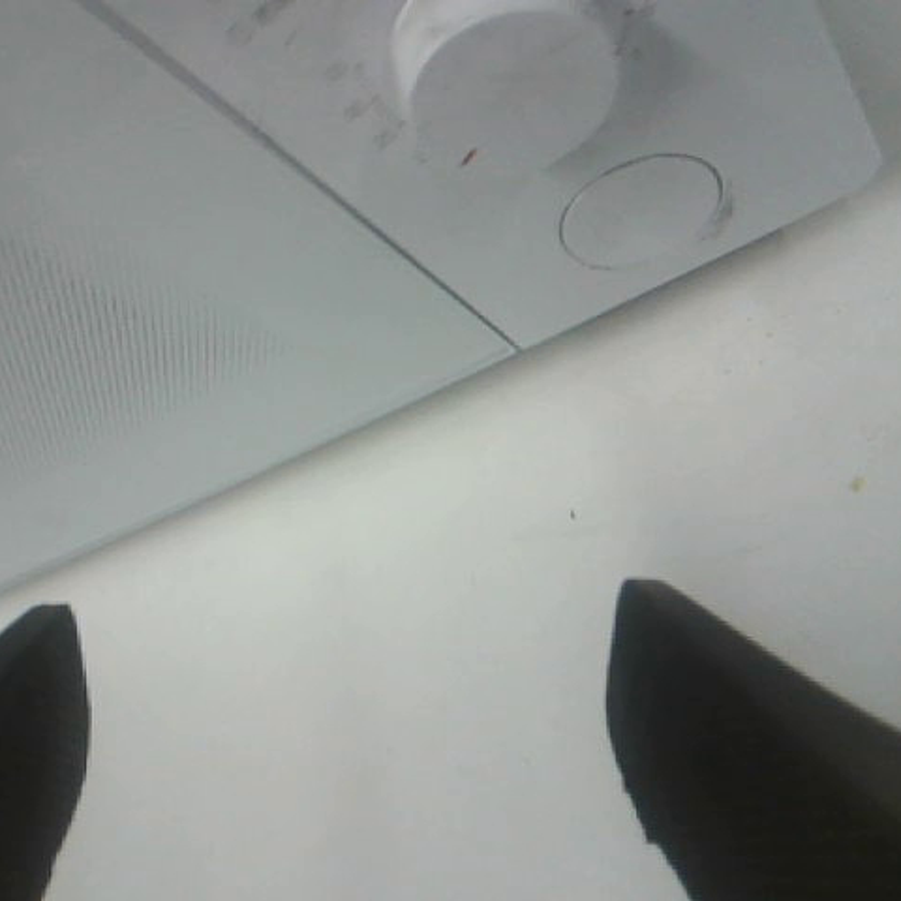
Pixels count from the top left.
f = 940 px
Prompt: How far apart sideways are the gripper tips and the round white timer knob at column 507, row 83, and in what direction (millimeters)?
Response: Should be 31 millimeters to the right.

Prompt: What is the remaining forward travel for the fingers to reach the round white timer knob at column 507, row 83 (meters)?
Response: Close to 0.063 meters.

